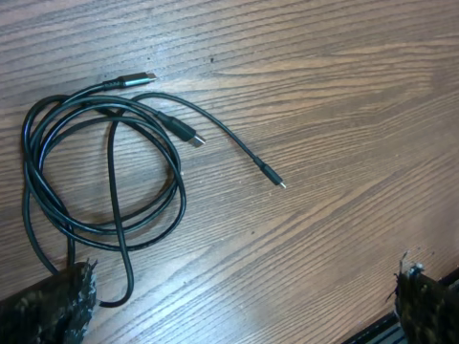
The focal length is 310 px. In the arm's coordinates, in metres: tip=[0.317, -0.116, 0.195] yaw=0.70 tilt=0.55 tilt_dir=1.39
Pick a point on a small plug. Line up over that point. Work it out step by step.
Small plug: at (174, 124)
Going straight down, the gripper lands at: (150, 184)
Offset right in the picture ≈ 0.020 m
Offset up in the picture ≈ 0.054 m
Picture right, in the arm's axes = (cos(yaw), sin(yaw)) = (cos(0.70), sin(0.70)) = (0.765, 0.644)
Picture up, in the arm's axes = (-sin(yaw), cos(yaw)) = (-0.644, 0.765)
Move = offset right × picture right + offset up × picture up = 0.020 × (0.765, 0.644) + 0.054 × (-0.644, 0.765) = (-0.019, 0.054) m
New position = tip + move = (0.317, -0.116) + (-0.019, 0.054) = (0.298, -0.062) m
Length of the move = √((-0.019)² + 0.054²) = 0.057 m
Lined up before moving (within 0.02 m)? 0.057 ≥ 0.02, so no
